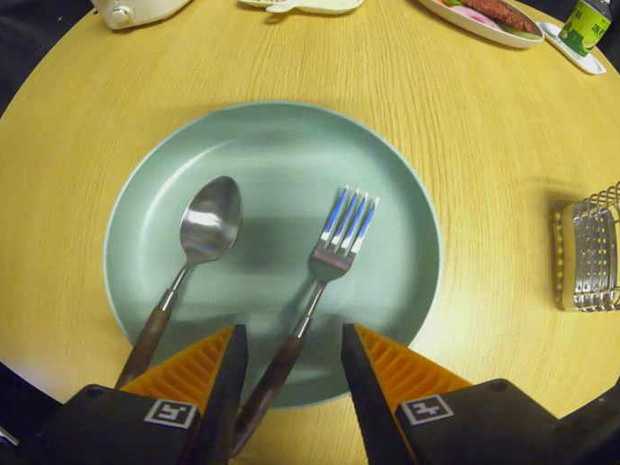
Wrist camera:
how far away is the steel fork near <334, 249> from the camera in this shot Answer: 17.7 centimeters
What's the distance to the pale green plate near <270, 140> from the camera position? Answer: 19.3 centimeters
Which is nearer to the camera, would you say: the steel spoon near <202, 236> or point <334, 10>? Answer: the steel spoon near <202, 236>
